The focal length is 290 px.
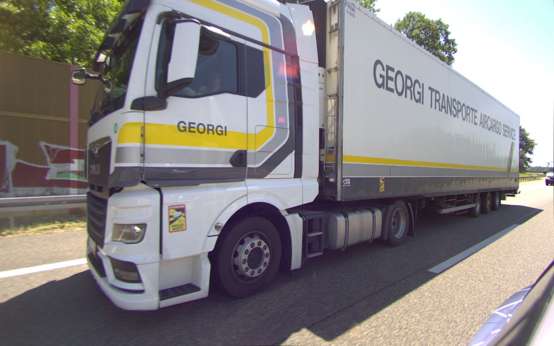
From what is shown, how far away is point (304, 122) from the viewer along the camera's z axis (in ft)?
12.6

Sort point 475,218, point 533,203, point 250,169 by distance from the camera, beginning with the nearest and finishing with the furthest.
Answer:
point 250,169, point 475,218, point 533,203

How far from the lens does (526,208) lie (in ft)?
36.4

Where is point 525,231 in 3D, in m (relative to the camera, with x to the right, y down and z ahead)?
(6.07, 1.45, 6.91)

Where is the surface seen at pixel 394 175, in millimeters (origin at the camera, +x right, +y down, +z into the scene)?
(2272, 96, 5348)

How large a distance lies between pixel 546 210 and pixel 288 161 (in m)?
12.2

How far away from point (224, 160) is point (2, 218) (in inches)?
333

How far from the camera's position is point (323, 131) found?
165 inches

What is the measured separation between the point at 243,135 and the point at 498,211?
36.4ft

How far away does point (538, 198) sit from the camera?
15054mm

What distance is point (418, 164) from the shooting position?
6.00 metres

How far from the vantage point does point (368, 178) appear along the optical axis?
15.5ft

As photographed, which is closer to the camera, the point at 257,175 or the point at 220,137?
the point at 220,137

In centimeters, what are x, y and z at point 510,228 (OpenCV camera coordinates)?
(606, 145, 732)

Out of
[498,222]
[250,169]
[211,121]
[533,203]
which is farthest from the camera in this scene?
[533,203]

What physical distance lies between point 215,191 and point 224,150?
1.43 ft

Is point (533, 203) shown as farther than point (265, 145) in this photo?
Yes

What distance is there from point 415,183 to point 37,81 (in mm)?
10460

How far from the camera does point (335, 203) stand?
5.61m

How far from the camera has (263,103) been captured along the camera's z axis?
3477 mm

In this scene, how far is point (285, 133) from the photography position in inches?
146

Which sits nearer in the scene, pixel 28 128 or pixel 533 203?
pixel 28 128

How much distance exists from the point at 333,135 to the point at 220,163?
6.52ft
